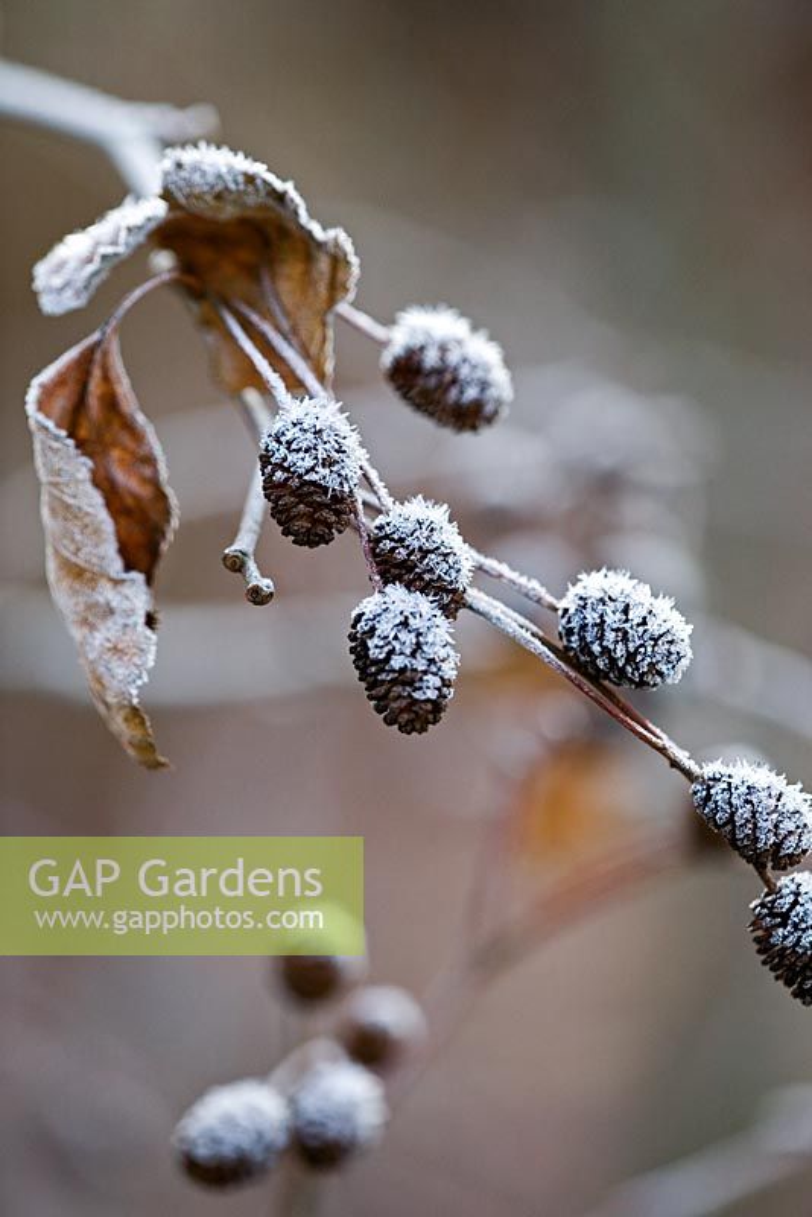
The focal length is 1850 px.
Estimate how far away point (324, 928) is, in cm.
29.3
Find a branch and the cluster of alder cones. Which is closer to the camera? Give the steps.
Branch: at (580, 680), depth: about 19.4 cm
Cluster of alder cones: at (307, 1080), depth: about 28.0 cm
Compare the depths: 19.4 < 28.0
Closer: branch
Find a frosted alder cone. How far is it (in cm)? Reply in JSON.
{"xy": [403, 657], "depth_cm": 18.4}
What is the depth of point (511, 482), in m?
0.411
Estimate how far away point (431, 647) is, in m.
0.186
